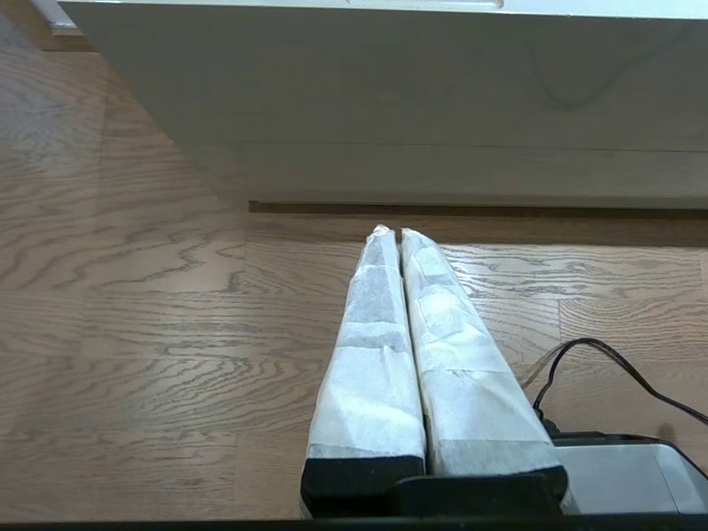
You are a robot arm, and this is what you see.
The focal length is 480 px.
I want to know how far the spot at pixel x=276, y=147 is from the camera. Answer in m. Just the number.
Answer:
0.637
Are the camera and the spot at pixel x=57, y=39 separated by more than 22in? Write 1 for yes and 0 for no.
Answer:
1
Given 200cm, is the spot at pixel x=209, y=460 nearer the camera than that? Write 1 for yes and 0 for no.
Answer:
1
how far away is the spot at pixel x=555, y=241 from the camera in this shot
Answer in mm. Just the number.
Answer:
967
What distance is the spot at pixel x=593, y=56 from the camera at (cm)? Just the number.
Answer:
42.4
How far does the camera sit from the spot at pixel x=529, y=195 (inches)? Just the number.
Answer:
33.6
